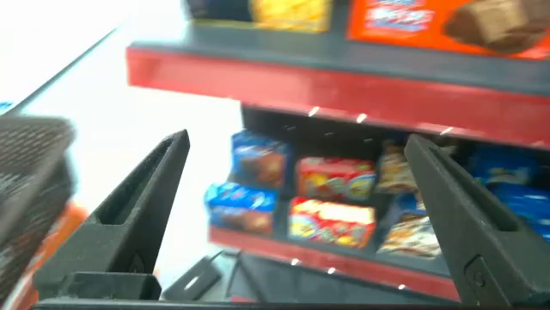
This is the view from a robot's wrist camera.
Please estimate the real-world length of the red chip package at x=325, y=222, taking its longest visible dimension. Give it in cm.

I'd put the red chip package at x=325, y=222 at 15.1 centimeters.

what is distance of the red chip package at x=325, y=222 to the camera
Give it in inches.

Estimated at 20.1 inches.

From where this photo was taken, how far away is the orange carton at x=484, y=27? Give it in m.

Roughly 0.241 meters.

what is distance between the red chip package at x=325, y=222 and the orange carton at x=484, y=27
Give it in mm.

Just about 364 millimeters.

